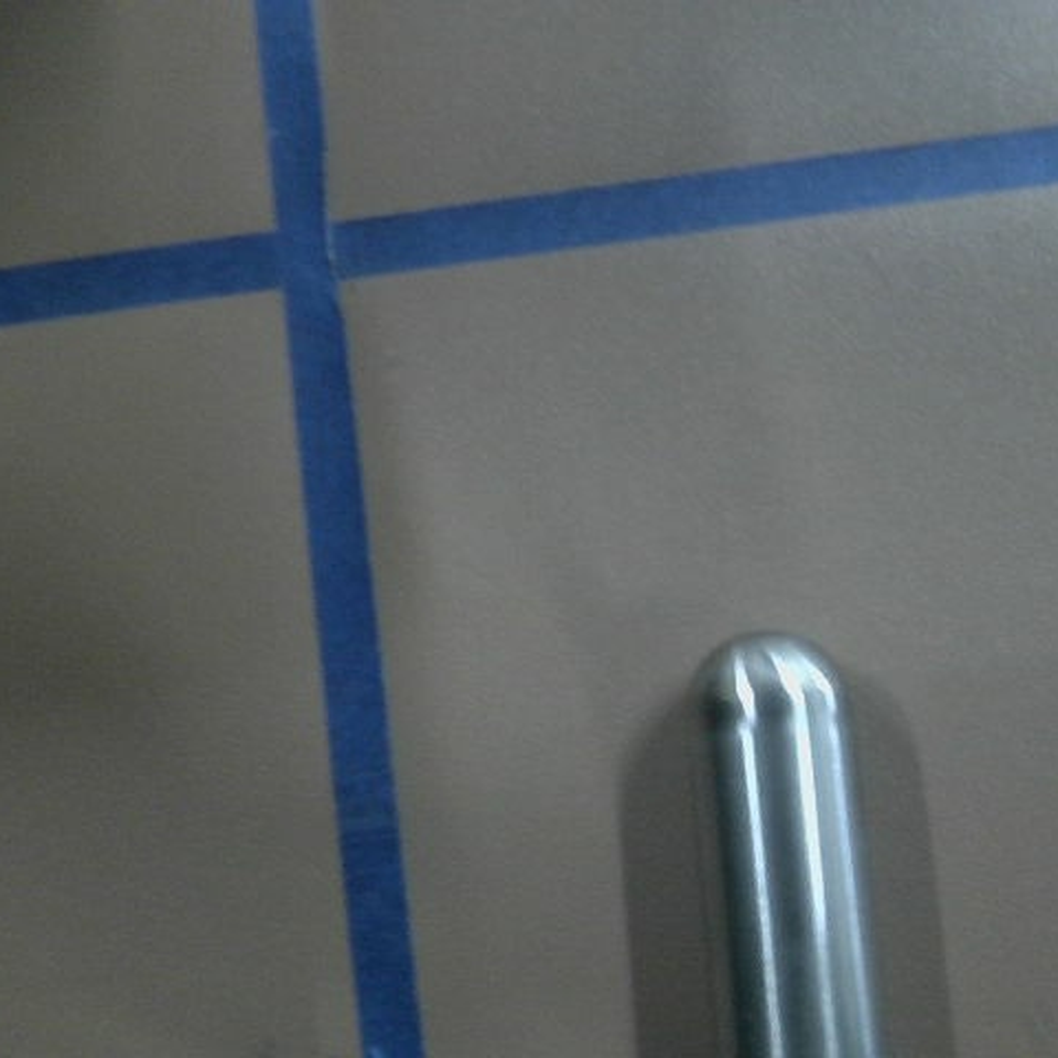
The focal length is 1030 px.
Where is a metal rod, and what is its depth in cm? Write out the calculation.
Location: (770, 693)
Edge pixels: (720, 856), (861, 841)
Size in pixels = √((861 − 720)² + (856 − 841)²) = 142 px
Real size ≈ 2.0 cm
Distance = focal length × real size / size in pixels = 1030 × 2.0 / 142 = 14.5 cm
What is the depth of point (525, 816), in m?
0.161
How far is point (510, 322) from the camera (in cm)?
16.6
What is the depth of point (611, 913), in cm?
15.9
